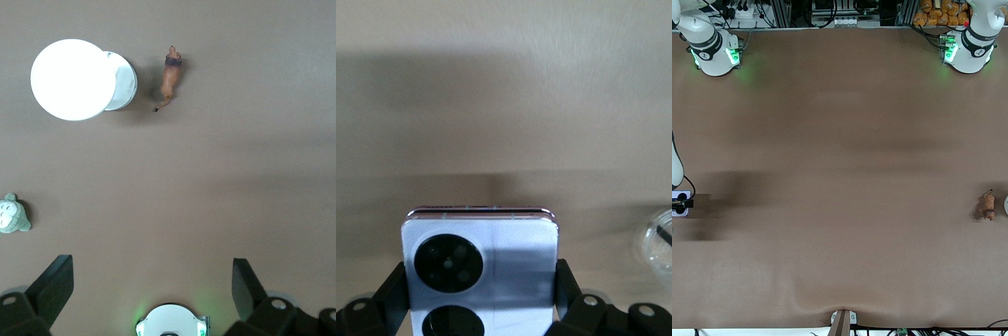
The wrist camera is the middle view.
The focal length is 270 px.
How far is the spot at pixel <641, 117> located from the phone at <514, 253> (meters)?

roughly 0.131 m

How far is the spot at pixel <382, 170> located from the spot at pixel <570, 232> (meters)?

roughly 0.151 m

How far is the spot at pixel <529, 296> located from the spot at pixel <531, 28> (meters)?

roughly 0.154 m

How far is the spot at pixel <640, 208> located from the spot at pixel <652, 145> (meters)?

roughly 0.050 m

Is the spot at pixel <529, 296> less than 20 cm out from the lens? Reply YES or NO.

YES

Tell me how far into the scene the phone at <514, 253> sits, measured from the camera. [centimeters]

13.0 cm, roughly.

